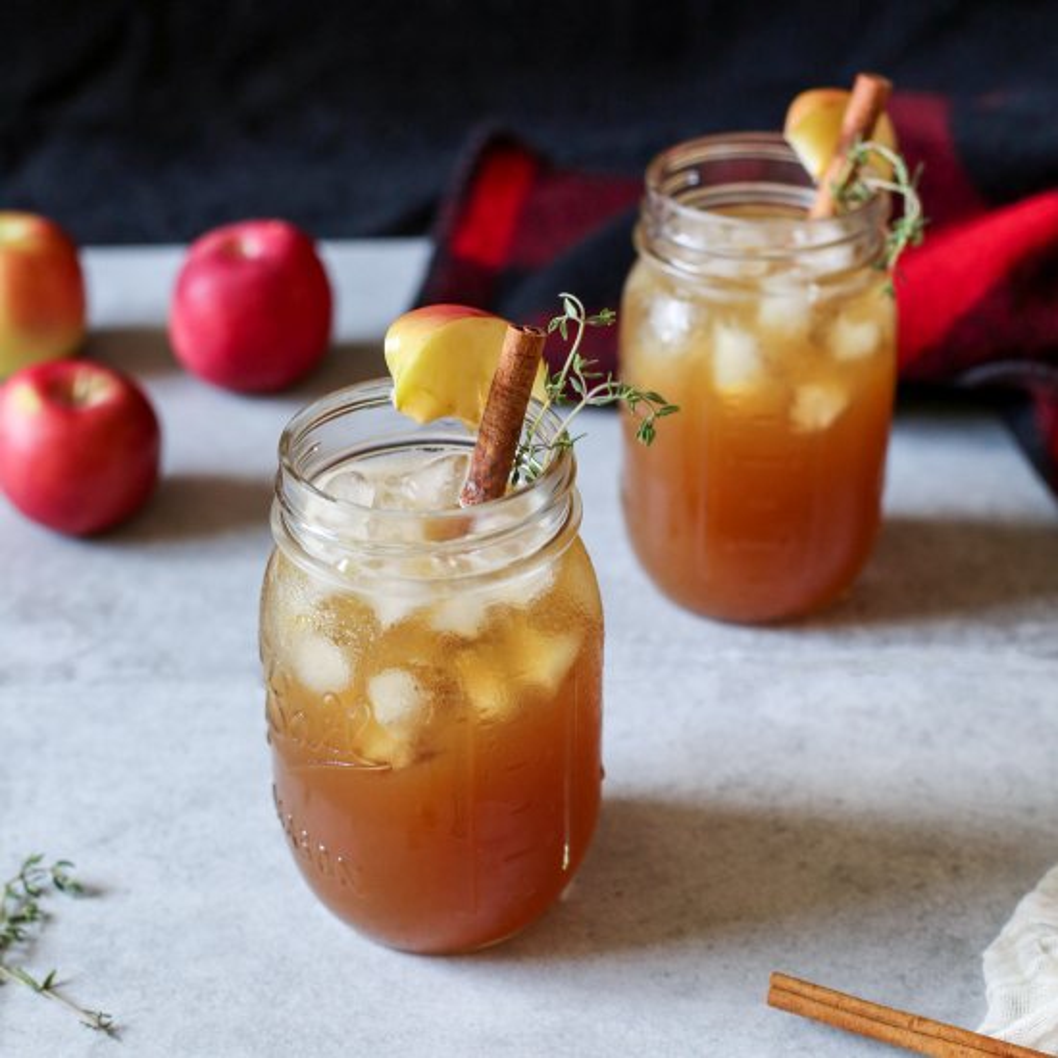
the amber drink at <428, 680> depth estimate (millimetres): 654
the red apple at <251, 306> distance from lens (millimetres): 955
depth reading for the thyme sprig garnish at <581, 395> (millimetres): 689
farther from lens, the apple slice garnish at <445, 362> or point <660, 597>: point <660, 597>
